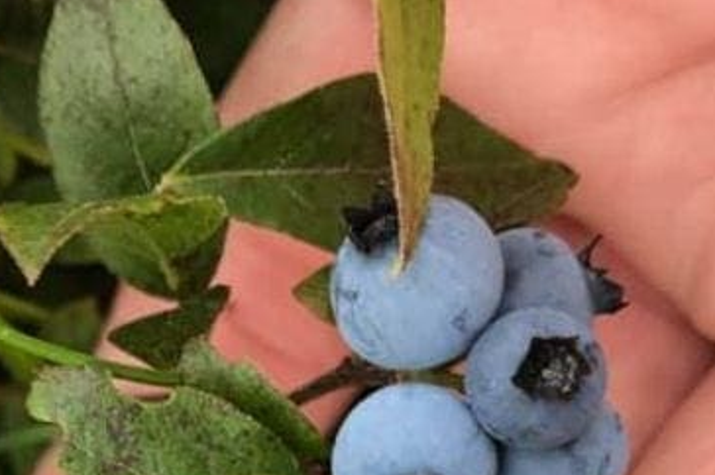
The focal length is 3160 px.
The span of the wild blueberry at pixel x=419, y=289 from edge to edge is 1.1 centimeters.
